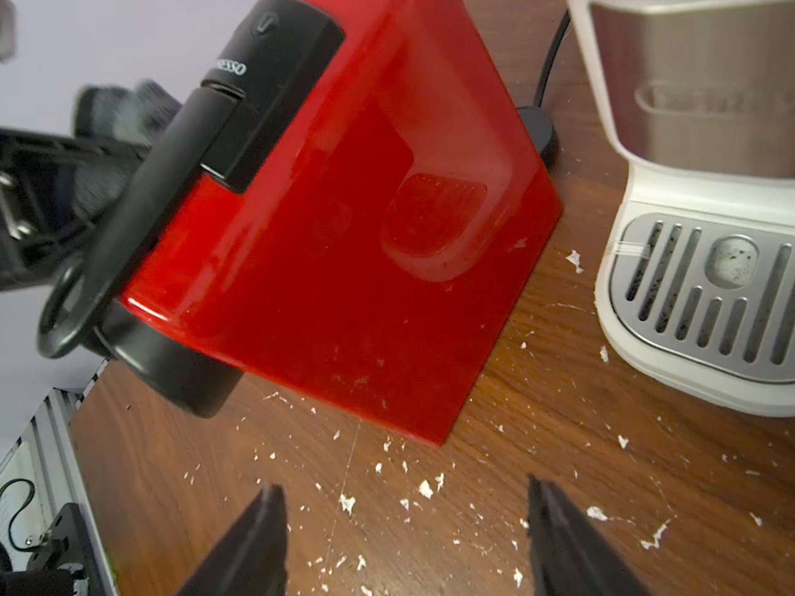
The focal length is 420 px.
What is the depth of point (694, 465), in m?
0.199
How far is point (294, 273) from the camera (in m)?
0.169
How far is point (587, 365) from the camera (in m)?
0.241
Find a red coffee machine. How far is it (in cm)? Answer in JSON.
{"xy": [318, 243], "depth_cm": 17.2}
